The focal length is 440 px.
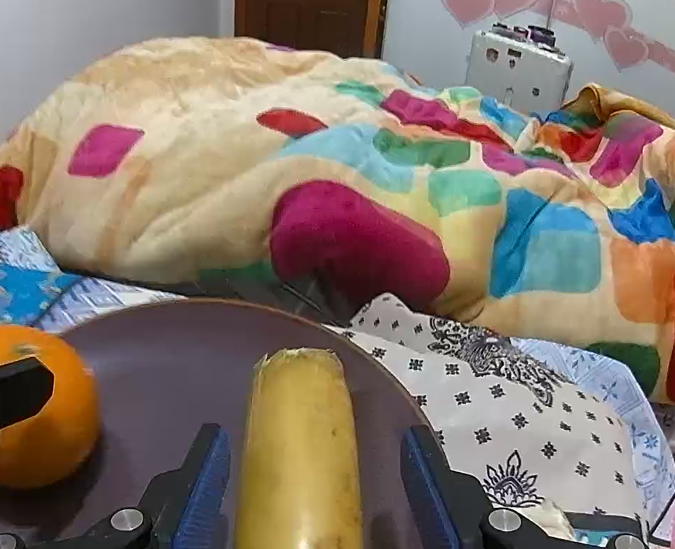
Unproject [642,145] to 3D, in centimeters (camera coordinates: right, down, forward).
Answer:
(47.0, -21.5, 53.8)

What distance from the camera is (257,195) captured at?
36.7 centimetres

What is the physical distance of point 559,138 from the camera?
2.608 feet

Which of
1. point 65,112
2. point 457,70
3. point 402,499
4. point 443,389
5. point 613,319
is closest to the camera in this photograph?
point 402,499

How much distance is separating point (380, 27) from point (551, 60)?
0.748 m

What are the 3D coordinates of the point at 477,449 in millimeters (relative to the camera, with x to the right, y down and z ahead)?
(58, 69, 160)

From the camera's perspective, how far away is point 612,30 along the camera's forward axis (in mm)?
1360

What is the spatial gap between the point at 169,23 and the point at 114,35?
451mm

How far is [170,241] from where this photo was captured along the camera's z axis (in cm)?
37.7

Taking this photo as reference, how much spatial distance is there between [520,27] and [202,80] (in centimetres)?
134.0

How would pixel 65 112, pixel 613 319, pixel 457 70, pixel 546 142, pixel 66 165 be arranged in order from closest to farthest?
pixel 613 319 < pixel 66 165 < pixel 65 112 < pixel 546 142 < pixel 457 70

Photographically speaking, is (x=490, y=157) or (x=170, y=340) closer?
(x=170, y=340)

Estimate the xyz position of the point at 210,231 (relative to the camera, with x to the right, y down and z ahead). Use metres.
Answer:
(-0.110, -0.038, 0.369)

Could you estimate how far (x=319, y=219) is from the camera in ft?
1.109

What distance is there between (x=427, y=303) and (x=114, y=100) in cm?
49.2

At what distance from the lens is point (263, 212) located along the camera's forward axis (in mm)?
360

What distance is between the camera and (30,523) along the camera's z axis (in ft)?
0.355

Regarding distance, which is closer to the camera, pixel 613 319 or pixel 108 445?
pixel 108 445

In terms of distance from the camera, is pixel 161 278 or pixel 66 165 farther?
pixel 66 165

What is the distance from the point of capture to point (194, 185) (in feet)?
1.368

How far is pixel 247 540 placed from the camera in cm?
9.0

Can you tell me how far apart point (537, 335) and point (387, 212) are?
16.8 centimetres

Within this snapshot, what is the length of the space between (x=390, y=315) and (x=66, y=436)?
231mm
